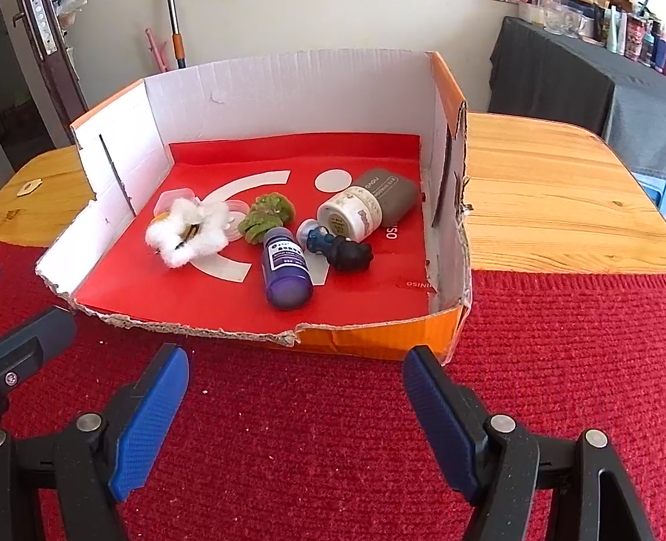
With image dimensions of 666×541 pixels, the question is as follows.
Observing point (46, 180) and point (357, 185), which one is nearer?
point (357, 185)

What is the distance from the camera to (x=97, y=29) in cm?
97.1

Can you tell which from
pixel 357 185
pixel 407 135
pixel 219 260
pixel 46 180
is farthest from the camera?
pixel 46 180

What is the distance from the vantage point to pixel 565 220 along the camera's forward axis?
0.877 feet

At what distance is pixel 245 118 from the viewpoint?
311 millimetres

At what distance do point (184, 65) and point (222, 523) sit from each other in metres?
1.35

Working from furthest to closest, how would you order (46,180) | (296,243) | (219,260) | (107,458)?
(46,180), (219,260), (296,243), (107,458)

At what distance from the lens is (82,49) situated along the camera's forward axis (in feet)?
3.40

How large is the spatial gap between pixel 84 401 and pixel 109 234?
15.5 cm

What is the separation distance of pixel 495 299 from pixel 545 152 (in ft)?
0.81

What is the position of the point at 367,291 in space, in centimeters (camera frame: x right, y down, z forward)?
(2.1, 1.3, 21.6)

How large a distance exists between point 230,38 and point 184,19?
0.656ft

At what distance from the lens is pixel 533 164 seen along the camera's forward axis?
0.33 m

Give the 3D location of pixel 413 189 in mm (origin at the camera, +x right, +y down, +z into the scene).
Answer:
(63, -62, 264)

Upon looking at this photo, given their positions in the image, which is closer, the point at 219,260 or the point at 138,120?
the point at 219,260

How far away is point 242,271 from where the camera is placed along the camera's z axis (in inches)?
9.49

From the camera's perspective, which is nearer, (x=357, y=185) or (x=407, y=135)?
(x=357, y=185)

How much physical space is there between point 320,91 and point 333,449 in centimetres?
27.5

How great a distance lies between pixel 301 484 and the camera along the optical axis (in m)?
0.15

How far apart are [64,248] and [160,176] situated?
0.15 meters

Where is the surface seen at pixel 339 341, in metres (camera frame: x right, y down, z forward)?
(0.003, 0.032, 0.157)

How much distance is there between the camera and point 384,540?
0.13 meters

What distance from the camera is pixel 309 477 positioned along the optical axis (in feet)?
0.50
